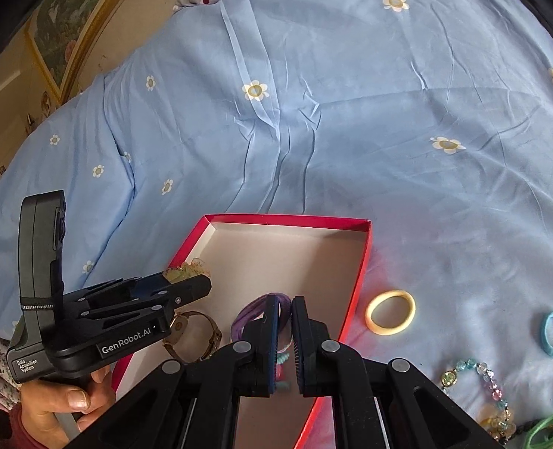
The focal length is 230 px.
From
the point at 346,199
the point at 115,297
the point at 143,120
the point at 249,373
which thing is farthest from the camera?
the point at 143,120

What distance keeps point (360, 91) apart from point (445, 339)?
35.8 cm

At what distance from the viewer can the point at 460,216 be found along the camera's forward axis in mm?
153

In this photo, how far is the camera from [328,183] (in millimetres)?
265

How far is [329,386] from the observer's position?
5.7cm

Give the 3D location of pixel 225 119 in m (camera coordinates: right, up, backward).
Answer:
(-0.103, 0.213, -0.422)

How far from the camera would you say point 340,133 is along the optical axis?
0.328 metres

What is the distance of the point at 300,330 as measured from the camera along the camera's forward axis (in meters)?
0.082

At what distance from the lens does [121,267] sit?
413mm

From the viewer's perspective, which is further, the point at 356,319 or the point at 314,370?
the point at 356,319

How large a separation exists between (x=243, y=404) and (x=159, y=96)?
24.92 inches

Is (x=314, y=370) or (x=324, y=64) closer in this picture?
(x=314, y=370)

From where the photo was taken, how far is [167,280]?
7.44 inches

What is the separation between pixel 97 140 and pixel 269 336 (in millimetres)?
887

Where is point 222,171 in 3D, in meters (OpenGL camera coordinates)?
(-0.108, 0.107, -0.442)

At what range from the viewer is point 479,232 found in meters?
0.137

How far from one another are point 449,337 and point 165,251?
387 mm

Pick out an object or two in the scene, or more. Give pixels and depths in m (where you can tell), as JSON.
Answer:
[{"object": "yellow hair tie", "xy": [389, 312]}, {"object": "clip", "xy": [188, 271], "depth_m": 0.194}, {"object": "green hair tie", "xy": [546, 432]}, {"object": "pastel bead bracelet", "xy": [478, 389]}, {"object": "purple hair tie", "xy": [257, 309]}, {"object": "box", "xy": [288, 221], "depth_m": 0.232}]
